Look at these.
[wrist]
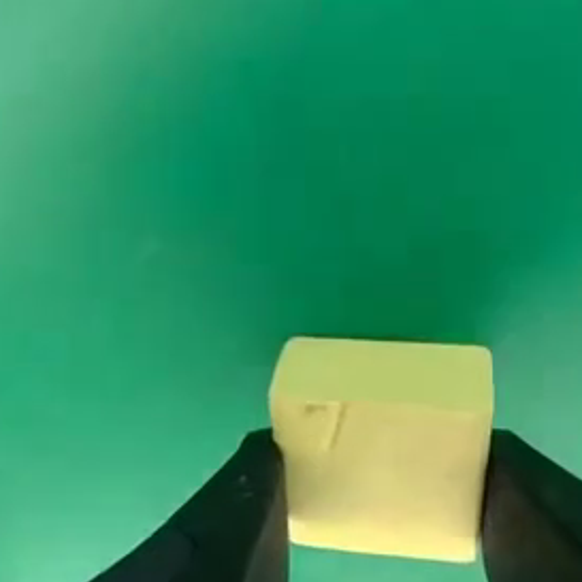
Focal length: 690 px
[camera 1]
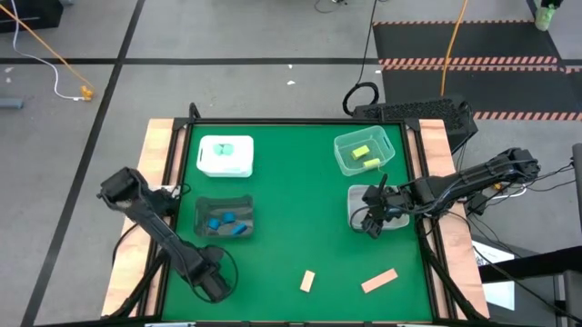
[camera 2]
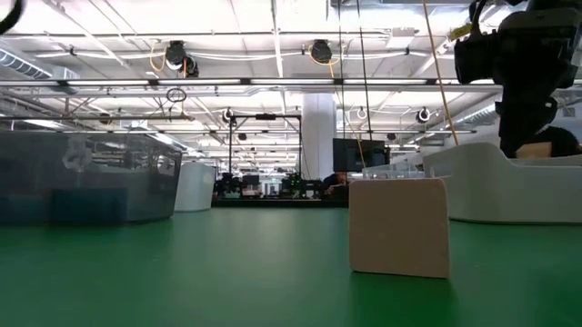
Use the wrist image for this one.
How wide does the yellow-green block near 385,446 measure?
2.9 centimetres

